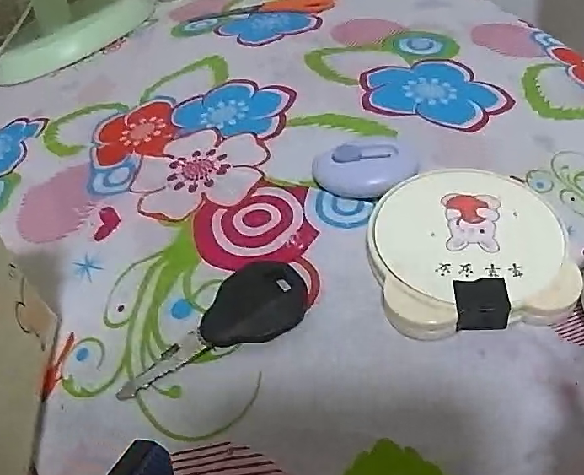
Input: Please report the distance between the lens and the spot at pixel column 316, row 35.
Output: 14 in
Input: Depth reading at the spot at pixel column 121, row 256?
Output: 8 in
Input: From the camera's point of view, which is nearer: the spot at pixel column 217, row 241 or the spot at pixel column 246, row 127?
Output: the spot at pixel column 217, row 241
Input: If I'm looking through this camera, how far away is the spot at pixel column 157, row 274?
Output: 8 in
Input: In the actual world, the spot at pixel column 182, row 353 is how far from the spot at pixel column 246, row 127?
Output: 5 in
